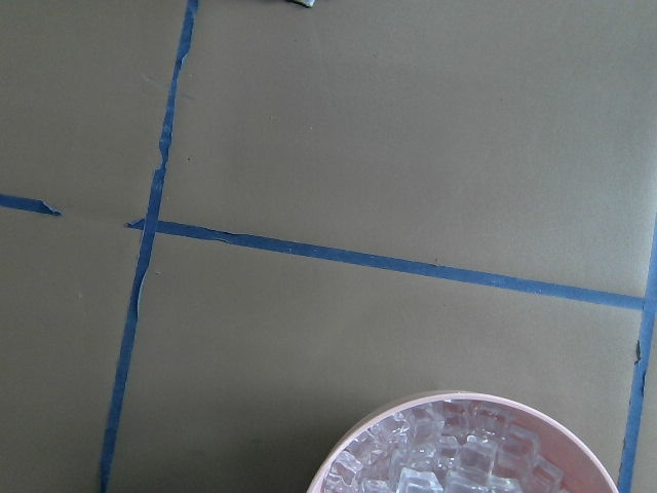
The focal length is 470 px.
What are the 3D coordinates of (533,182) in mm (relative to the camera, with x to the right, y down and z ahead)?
(164, -50, 382)

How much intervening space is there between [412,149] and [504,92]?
0.088 metres

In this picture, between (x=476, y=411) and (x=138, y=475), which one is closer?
(x=476, y=411)

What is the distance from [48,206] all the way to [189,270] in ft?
0.417

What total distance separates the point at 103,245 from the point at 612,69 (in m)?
0.438

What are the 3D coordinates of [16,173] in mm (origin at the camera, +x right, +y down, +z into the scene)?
(-257, -59, 388)

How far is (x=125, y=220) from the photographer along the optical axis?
0.385m

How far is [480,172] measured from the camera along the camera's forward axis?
0.383 metres

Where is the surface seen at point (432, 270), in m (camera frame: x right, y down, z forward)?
(0.082, 0.021, 0.380)

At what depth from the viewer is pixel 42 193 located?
38.7 centimetres

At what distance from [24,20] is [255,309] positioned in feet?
1.018

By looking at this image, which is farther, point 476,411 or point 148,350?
point 148,350

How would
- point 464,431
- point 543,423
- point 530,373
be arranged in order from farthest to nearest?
point 530,373
point 464,431
point 543,423

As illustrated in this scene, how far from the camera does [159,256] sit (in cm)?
38.4

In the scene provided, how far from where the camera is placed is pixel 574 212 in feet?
1.247

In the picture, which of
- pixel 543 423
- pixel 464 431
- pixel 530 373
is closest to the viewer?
pixel 543 423

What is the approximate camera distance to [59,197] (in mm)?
387

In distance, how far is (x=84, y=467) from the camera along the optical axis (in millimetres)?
377

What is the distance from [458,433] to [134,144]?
33.2 centimetres

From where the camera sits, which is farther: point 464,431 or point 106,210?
point 106,210

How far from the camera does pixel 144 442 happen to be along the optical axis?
1.240 ft

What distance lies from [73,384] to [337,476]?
223 mm

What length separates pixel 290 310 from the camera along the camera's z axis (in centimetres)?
38.1
